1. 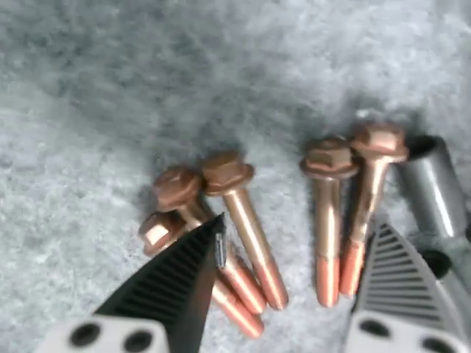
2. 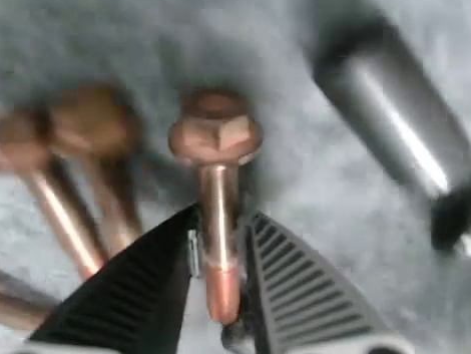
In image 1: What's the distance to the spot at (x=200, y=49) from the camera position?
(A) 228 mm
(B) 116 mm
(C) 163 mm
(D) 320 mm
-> B
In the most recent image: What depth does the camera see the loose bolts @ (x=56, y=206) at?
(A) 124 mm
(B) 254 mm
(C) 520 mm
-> A
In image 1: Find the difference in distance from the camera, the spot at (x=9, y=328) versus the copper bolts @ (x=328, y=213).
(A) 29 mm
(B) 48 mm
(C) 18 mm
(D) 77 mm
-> A
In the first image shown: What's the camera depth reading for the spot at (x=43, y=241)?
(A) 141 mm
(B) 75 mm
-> A
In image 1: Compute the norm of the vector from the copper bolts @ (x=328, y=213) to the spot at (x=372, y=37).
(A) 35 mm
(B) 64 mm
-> B
